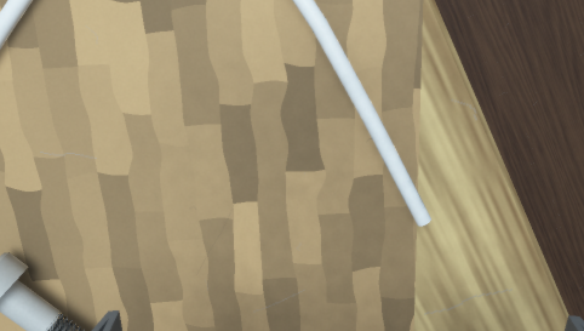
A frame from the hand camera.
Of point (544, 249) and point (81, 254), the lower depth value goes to point (81, 254).
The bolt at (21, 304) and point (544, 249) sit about 118.7 centimetres from each other.
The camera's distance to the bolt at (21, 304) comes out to 20.3 centimetres.
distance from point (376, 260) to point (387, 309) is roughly 2.2 centimetres
